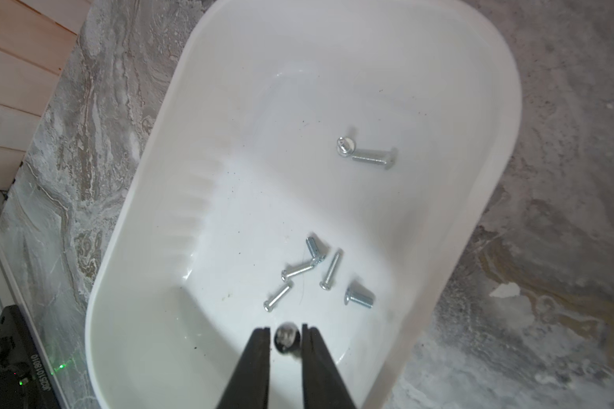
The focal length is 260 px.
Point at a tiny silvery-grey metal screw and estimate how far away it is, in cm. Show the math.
Pixel: (270, 303)
Edge pixels: (265, 309), (289, 281)
Apparent size = √((289 − 265)² + (309 − 281)²) = 37 px
Actual size ≈ 2.5 cm
Depth = focal length × actual size / apparent size = 260 × 2.5 / 37 = 17.6 cm
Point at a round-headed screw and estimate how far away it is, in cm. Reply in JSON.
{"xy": [354, 296], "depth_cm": 15.9}
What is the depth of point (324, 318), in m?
0.166
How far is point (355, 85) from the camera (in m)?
0.171
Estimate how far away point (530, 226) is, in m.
0.132
